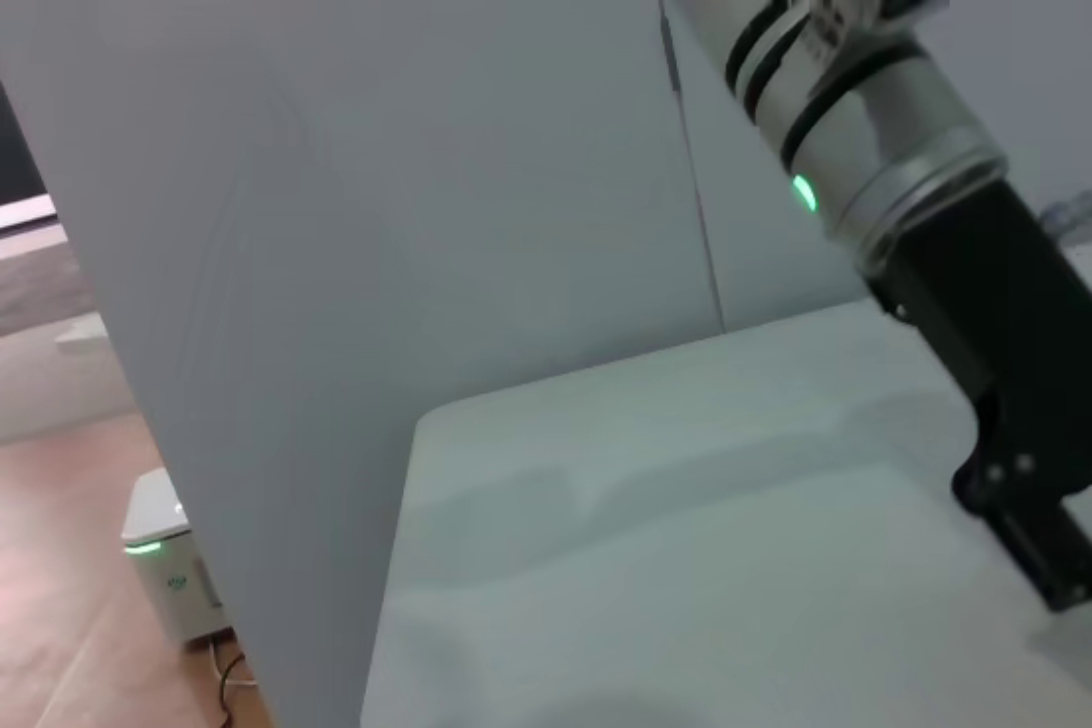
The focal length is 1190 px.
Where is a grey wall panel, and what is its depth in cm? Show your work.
Pixel: (357, 299)
Edges: (176, 483), (706, 257)
Size in pixels = √((706 - 176)² + (483 - 257)²) = 576 px
Actual size ≈ 35.9 cm
Depth = focal length × actual size / size in pixels = 1190 × 35.9 / 576 = 74.2 cm
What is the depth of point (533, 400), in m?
0.71
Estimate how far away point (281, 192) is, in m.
0.68
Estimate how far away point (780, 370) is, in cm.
68.6
